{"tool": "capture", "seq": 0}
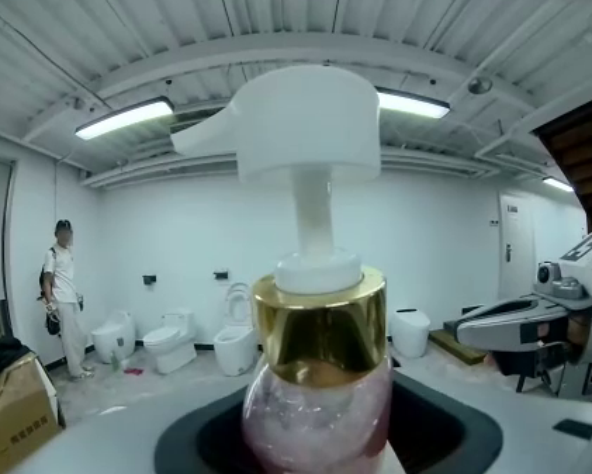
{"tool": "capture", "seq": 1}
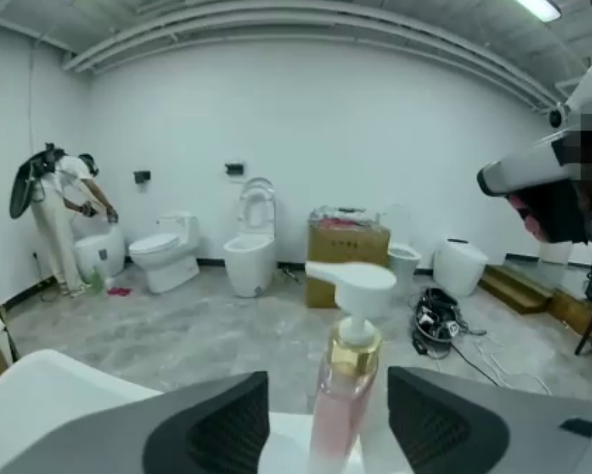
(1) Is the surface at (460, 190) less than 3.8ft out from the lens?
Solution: no
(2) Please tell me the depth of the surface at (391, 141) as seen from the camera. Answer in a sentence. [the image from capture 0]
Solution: In camera coordinates, the surface at (391, 141) has a depth of 8.4ft.
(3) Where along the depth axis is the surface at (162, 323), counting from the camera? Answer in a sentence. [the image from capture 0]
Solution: The surface at (162, 323) lies at roughly 8.0ft from the camera.
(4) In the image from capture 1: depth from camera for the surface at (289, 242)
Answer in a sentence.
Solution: Seen from the camera, the surface at (289, 242) lies at a depth of 7.6ft.
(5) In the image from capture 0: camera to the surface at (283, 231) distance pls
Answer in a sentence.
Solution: The surface at (283, 231) is at a depth of 9.2ft.
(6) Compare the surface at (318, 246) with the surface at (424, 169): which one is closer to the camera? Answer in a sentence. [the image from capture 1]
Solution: Measured from the camera, the closer of the surface at (318, 246) and the surface at (424, 169) is the surface at (318, 246).
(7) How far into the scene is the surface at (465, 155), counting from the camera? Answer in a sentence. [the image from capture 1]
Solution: The surface at (465, 155) appears at a camera distance of 6.4ft.
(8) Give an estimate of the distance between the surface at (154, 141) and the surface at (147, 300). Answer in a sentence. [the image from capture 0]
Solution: The actual distance between the surface at (154, 141) and the surface at (147, 300) is close to 7.2ft.
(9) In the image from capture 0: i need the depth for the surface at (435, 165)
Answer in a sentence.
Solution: The surface at (435, 165) appears at a camera distance of 8.8ft.
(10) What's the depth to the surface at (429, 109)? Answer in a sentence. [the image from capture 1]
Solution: Seen from the camera, the surface at (429, 109) lies at a depth of 6.2ft.
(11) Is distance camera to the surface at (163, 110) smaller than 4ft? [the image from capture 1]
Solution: no
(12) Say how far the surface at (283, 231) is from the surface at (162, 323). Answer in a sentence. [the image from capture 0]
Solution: The distance of the surface at (283, 231) from the surface at (162, 323) is about 6.6ft.
